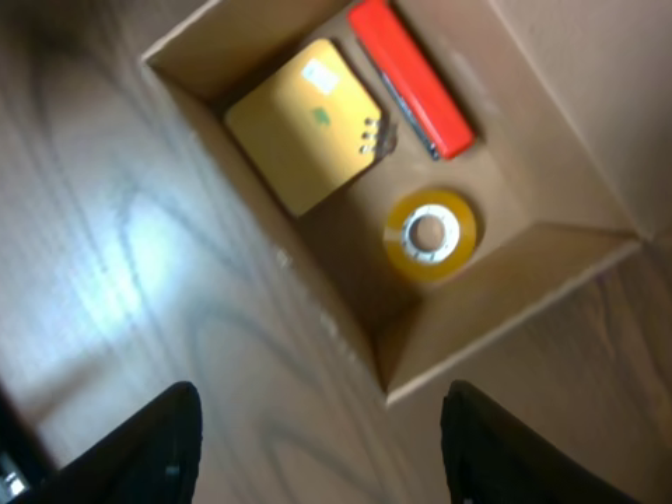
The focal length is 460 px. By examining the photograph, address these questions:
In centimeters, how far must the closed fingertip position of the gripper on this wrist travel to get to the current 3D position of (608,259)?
16.2

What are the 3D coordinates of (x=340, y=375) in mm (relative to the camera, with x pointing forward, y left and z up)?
(311, -3, -84)

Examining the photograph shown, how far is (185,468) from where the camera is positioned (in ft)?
0.282

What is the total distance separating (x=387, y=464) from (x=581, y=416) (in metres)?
0.135

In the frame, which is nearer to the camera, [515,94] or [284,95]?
[515,94]

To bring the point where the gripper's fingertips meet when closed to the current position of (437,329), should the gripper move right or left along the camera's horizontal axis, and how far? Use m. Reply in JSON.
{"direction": "right", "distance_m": 0.057}

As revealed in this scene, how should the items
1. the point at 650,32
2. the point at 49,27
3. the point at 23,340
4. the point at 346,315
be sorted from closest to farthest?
1. the point at 650,32
2. the point at 346,315
3. the point at 49,27
4. the point at 23,340

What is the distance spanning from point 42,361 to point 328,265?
21.7 centimetres

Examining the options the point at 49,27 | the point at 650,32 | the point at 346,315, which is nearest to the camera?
the point at 650,32

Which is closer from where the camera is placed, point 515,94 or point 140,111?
point 515,94

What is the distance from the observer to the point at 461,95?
27.6 cm

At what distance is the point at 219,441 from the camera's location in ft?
1.047

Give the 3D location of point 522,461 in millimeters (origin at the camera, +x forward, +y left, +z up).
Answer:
(65, -26, -29)

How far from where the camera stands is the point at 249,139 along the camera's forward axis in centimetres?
28.0

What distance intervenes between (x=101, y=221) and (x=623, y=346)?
35.8 cm

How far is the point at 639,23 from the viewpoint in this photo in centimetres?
18.8

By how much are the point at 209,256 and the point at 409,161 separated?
14.5 cm

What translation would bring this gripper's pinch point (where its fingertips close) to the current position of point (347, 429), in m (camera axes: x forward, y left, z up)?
(0.221, -0.012, -0.088)

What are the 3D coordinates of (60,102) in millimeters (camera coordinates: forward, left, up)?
(291, 183, 99)

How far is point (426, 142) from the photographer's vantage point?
284 millimetres

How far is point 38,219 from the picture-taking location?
0.302 metres

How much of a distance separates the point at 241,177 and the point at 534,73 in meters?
0.144

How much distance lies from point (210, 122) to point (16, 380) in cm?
23.9

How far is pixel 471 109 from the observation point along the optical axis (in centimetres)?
27.7

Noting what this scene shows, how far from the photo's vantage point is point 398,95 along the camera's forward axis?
26.9 centimetres

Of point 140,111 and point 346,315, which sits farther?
point 140,111

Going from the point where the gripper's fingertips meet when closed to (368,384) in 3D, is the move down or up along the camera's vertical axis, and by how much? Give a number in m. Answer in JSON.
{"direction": "down", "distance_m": 0.026}
